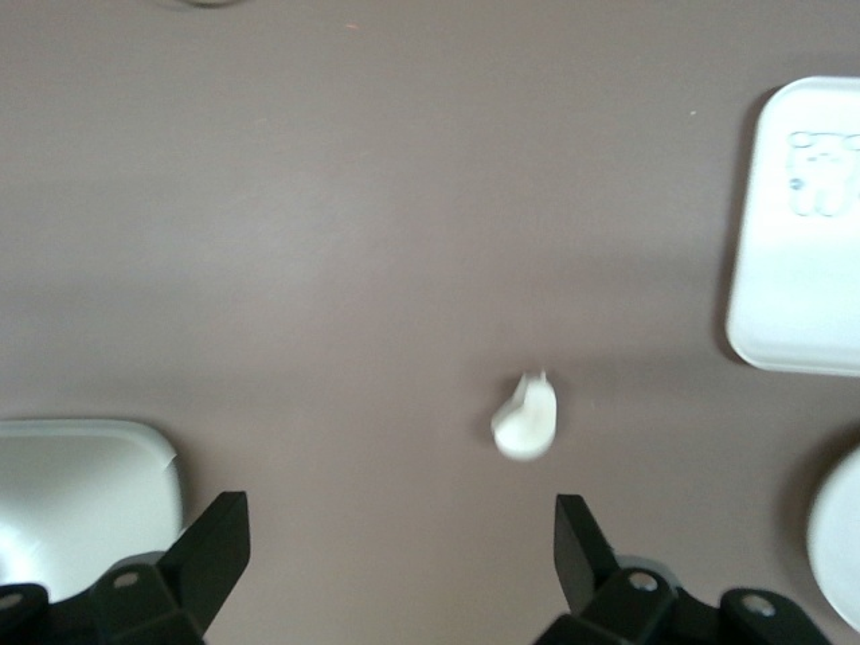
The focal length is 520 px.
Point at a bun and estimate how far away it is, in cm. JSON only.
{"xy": [526, 418], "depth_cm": 41.9}
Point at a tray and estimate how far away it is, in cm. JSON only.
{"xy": [800, 229], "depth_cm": 40.7}
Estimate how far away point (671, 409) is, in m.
0.440
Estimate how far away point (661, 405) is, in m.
0.440
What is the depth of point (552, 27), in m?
0.401
